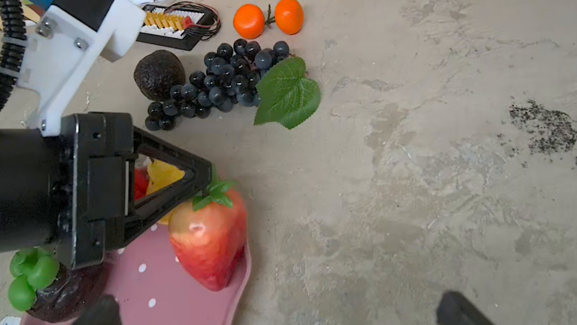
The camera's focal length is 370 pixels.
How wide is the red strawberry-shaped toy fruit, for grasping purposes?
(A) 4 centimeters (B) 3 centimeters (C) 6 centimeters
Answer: (C) 6 centimeters
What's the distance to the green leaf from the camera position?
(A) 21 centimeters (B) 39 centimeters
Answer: (B) 39 centimeters
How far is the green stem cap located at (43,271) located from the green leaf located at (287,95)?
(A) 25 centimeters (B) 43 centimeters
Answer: (A) 25 centimeters
